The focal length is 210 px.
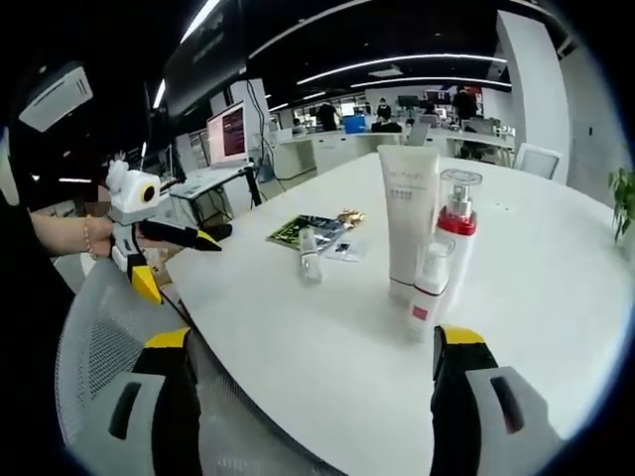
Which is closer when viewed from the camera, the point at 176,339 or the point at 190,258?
the point at 176,339

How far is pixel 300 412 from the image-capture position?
0.15 m

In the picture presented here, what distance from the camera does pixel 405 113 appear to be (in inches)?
164.14

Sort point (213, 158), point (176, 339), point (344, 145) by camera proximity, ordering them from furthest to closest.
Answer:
1. point (344, 145)
2. point (213, 158)
3. point (176, 339)

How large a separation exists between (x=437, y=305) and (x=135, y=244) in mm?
335

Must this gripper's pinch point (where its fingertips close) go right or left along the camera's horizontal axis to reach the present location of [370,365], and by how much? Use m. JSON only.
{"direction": "right", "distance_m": 0.048}

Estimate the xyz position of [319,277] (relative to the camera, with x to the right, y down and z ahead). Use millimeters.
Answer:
(9, 59, 320)

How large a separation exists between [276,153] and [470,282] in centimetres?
375.3

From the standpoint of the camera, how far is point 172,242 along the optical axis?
26.8cm

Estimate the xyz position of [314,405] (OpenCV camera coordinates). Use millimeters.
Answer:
(0, 163, 158)

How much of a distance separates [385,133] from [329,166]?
995mm

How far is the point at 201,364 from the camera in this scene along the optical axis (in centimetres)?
22.1

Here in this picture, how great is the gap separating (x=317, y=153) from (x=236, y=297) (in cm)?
304.7

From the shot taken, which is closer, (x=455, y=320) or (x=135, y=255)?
(x=135, y=255)

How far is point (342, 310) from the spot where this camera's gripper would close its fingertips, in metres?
0.14

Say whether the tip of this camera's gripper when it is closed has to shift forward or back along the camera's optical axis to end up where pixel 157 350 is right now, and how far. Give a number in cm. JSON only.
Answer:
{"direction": "back", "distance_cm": 6.1}

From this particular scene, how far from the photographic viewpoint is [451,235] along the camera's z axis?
0.516 feet

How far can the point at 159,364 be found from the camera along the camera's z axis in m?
0.06

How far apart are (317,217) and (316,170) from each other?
145.55 inches

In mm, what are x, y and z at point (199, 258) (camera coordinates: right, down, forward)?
(-281, 48, 459)

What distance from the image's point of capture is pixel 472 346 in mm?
63

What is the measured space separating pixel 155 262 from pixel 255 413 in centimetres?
73.3

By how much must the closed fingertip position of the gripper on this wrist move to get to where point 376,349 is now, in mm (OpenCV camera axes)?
(57, 67, 74)

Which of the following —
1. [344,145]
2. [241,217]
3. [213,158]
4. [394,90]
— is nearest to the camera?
[241,217]

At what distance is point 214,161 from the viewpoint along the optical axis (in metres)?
0.83

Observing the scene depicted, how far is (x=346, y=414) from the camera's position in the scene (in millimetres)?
144
